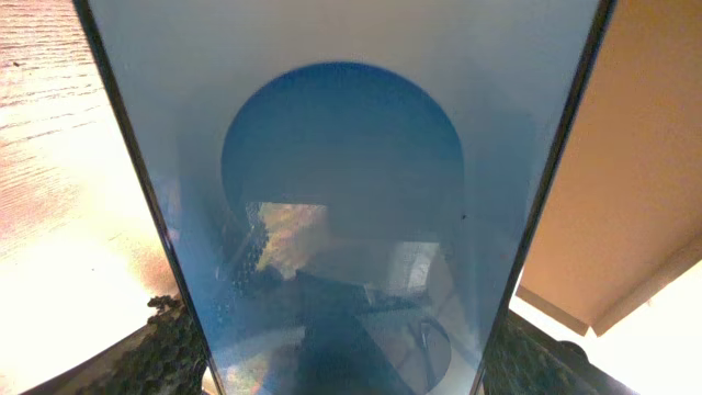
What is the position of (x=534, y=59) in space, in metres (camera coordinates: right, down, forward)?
(0.029, -0.022, 0.055)

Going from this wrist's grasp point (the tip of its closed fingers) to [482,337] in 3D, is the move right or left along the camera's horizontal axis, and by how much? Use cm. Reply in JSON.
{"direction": "right", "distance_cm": 3.3}

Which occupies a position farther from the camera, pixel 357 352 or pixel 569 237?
pixel 569 237

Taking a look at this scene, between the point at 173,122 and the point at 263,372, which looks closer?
the point at 173,122

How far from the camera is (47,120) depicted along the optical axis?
0.190 metres

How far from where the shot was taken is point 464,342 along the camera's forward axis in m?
0.088

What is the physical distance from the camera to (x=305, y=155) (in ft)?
0.213

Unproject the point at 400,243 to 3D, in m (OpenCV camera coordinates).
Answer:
(0.010, 0.009, 0.074)

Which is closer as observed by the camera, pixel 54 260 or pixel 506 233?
pixel 506 233

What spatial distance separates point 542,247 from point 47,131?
92.3cm

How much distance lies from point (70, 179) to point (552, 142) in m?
0.264

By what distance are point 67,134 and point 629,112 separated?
853 mm

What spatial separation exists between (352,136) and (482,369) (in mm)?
71

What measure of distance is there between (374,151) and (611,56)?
2.615 ft

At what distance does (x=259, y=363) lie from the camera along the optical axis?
0.096 metres

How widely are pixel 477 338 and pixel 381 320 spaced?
0.024 meters

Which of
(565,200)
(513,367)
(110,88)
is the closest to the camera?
(110,88)

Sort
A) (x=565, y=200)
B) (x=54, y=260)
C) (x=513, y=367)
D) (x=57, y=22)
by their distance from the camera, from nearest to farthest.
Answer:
(x=513, y=367) → (x=57, y=22) → (x=54, y=260) → (x=565, y=200)

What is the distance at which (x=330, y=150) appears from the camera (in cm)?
6.4

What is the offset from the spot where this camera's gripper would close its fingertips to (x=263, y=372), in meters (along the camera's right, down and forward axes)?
(-0.023, 0.015, 0.003)

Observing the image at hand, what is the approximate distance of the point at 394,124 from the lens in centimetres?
6.2

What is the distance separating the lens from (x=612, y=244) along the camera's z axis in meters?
0.794

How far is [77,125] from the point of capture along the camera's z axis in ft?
0.678

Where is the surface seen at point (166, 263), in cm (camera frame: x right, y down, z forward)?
(-20.0, 7.1, 38.1)

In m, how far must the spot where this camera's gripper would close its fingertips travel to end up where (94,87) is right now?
0.209

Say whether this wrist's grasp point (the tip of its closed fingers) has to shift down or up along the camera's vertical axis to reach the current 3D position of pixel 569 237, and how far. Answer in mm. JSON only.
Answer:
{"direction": "down", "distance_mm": 58}

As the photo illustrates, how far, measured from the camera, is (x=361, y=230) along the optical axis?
72 mm
